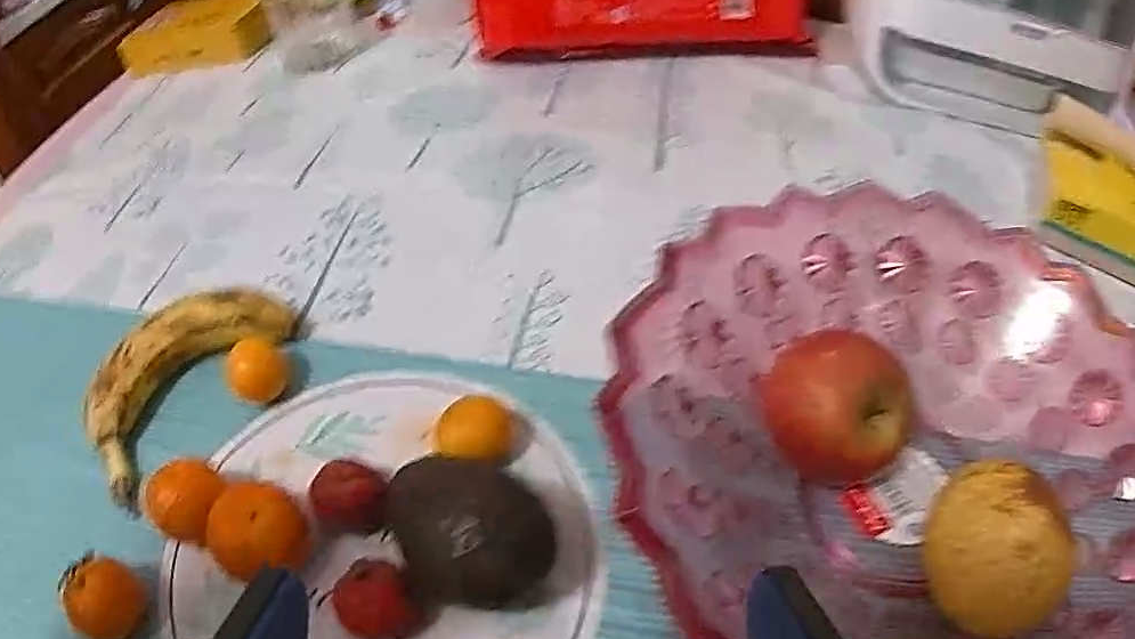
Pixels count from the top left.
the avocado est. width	6.2cm
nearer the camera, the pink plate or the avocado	the avocado
